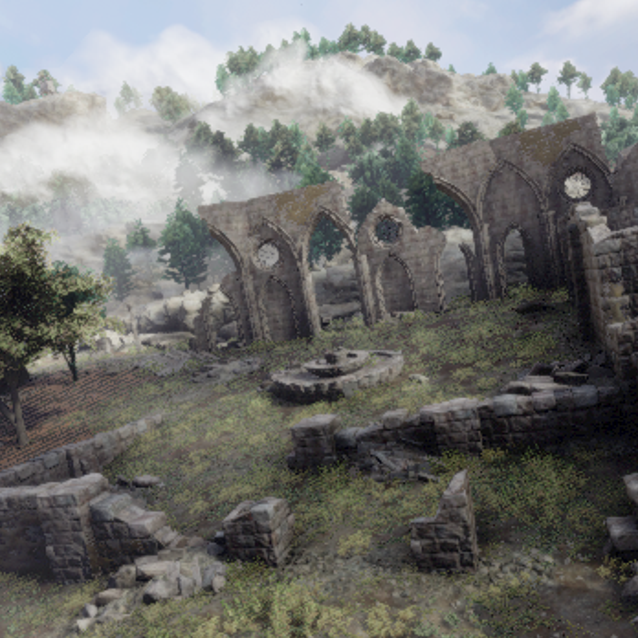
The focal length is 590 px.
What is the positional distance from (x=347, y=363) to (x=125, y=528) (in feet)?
42.9

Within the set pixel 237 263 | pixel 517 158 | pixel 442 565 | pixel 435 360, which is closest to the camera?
pixel 442 565

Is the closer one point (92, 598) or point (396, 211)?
point (92, 598)

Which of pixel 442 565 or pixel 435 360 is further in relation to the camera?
pixel 435 360

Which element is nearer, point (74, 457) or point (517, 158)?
point (74, 457)

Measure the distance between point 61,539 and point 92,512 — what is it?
1.13 metres

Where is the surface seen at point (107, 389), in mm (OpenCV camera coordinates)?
(-12457, 4276, 35227)

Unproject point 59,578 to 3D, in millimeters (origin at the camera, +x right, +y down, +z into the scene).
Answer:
(-6988, 7056, 15883)

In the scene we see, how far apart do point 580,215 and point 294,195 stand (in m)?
20.6

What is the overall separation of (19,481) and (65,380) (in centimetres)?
2029

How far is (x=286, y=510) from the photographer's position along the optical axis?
580 inches

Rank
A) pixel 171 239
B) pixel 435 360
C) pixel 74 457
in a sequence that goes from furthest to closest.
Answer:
pixel 171 239, pixel 435 360, pixel 74 457

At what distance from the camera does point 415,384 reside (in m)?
24.7

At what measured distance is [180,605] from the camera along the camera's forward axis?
12.7 meters

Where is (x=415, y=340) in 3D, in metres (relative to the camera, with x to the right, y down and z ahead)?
(5.13, 1.18, 30.76)

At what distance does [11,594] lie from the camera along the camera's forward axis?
51.9ft

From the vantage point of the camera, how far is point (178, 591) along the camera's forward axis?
13278 millimetres

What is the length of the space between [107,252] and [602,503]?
230 ft

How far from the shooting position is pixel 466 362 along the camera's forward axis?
2558 cm

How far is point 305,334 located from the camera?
131 feet

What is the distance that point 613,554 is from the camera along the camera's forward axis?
11.8 meters

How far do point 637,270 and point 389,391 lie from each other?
10369 millimetres

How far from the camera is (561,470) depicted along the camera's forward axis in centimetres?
1463
